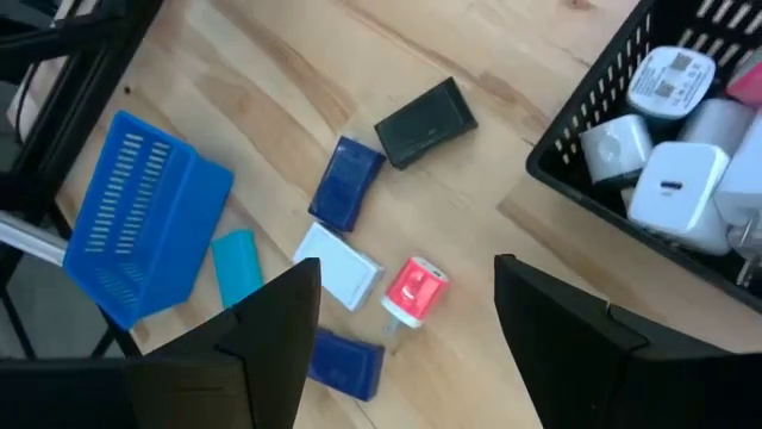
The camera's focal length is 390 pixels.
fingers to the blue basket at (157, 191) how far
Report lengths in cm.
35.7
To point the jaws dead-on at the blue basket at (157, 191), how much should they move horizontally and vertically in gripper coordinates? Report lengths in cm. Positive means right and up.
-23.0, -5.6
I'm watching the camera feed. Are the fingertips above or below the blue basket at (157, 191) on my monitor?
below
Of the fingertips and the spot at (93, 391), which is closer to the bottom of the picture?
the spot at (93, 391)
